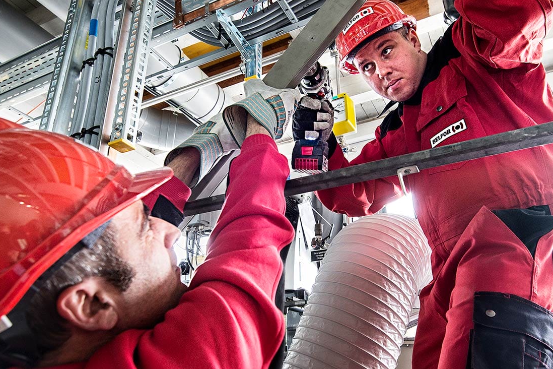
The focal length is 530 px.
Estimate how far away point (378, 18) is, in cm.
125.4
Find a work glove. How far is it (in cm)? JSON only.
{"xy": [261, 110], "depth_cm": 94.7}
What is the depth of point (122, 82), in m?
1.341
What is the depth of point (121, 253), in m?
0.646
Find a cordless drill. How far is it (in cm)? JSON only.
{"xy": [313, 147], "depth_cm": 112.4}
